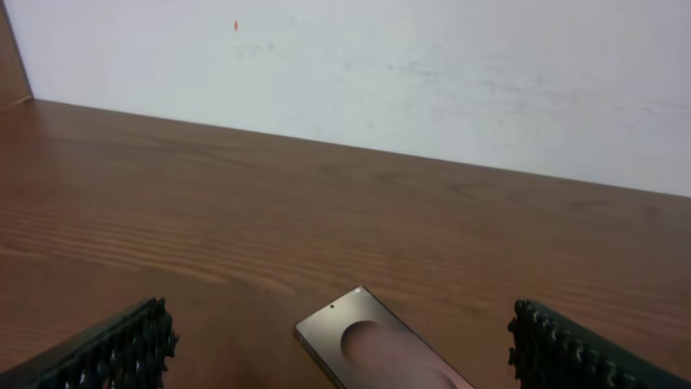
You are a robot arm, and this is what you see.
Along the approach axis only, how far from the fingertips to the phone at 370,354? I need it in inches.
Approximately 4.5 inches.

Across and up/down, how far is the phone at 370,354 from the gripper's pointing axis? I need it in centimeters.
1.8 centimeters right, 15.2 centimeters down.

